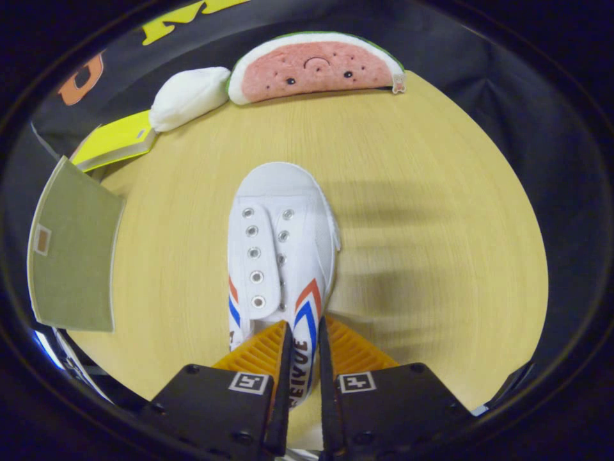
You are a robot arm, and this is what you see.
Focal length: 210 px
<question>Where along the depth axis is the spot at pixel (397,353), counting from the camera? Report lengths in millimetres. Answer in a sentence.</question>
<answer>The range from the camera to the spot at pixel (397,353) is 124 millimetres.</answer>
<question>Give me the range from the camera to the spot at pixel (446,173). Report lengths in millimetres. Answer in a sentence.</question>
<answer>Seen from the camera, the spot at pixel (446,173) lies at a depth of 197 millimetres.</answer>
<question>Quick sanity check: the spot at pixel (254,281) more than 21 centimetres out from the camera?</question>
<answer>no</answer>
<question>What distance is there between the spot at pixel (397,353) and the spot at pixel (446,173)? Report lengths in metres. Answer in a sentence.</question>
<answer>Measured point to point, the spot at pixel (397,353) and the spot at pixel (446,173) are 0.226 metres apart.</answer>
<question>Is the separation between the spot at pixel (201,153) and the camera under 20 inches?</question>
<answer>yes</answer>
